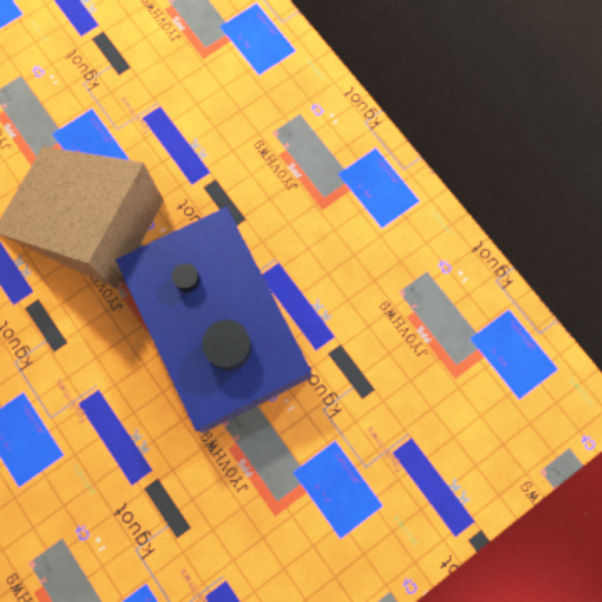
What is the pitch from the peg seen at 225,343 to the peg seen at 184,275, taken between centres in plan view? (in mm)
Roughly 87 millimeters.

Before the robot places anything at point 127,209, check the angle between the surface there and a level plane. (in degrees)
Roughly 89 deg.

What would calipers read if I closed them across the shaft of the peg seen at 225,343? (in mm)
Roughly 49 millimeters.

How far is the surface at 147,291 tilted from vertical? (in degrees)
Roughly 90 deg.

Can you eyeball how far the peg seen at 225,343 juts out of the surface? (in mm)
Roughly 30 millimeters.

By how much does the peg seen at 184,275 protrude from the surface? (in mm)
Roughly 20 millimeters.

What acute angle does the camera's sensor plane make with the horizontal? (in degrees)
Roughly 13 deg.

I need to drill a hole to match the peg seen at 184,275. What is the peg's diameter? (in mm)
Roughly 27 millimeters.

